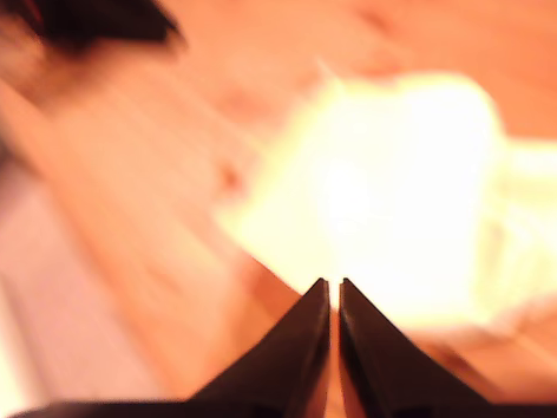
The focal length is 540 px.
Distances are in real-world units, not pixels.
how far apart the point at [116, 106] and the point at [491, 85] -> Going straight from the point at [116, 106] to the point at [491, 85] covers 428 millimeters.
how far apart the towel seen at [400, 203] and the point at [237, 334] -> Going straight from the towel seen at [400, 203] to the point at [237, 334] covers 147 millimeters.
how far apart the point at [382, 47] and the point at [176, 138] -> Going straight from the point at [382, 47] to the point at [176, 138] covers 220 millimeters.
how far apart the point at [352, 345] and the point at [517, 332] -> Going straight from the point at [352, 345] to the point at [517, 332] covers 226 millimeters.
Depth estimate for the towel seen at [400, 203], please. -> The scene depth at the towel seen at [400, 203] is 366 millimeters.
